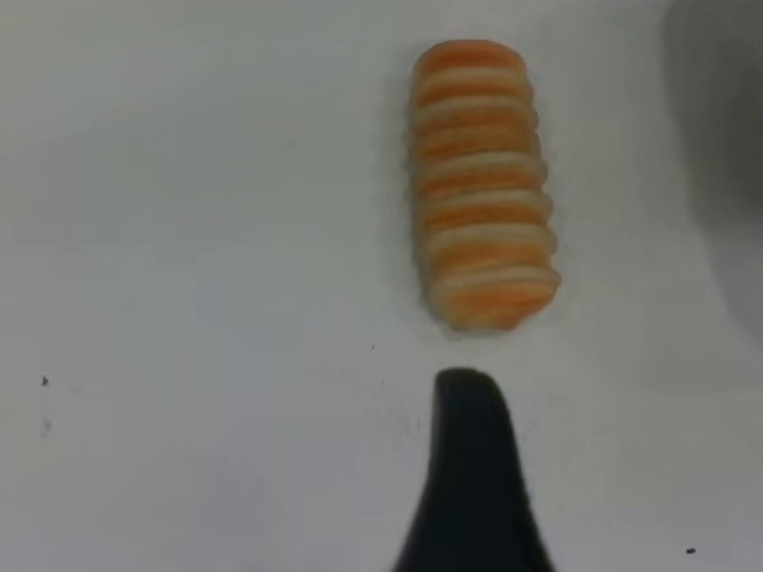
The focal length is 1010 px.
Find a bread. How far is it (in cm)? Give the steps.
Position in the image: (485, 238)
Edge pixels: (468, 41), (493, 328)
Size in the image = sqrt((493 - 468)^2 + (328 - 41)^2) = 288 px
Physical size ≈ 14.5 cm
Depth = focal length * physical size / size in the image = 1010 * 14.5 / 288 = 50.9 cm
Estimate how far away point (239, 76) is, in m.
0.54
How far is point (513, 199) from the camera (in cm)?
47.0
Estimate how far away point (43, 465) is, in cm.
46.2
